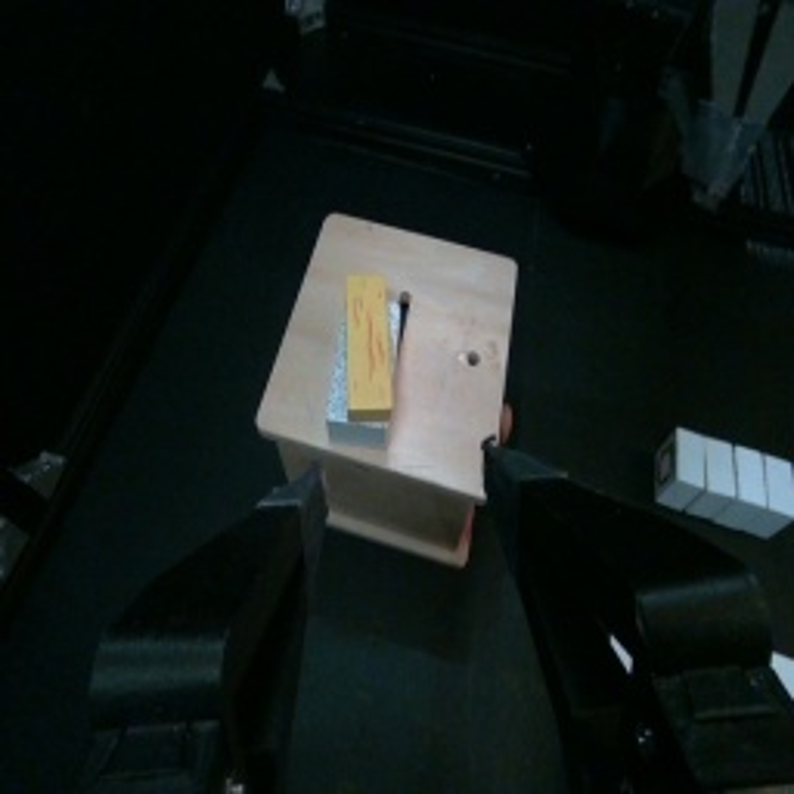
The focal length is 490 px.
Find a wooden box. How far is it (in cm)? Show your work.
Pixel: (435, 389)
Edges: (278, 357), (496, 416)
Apparent span = √((496 - 278)² + (416 - 357)²) = 226 px
Real span ≈ 14.6 cm
Depth = focal length · real span / apparent span = 490 · 14.6 / 226 = 31.7 cm
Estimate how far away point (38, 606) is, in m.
0.367
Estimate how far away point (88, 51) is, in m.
0.367
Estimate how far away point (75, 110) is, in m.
0.366
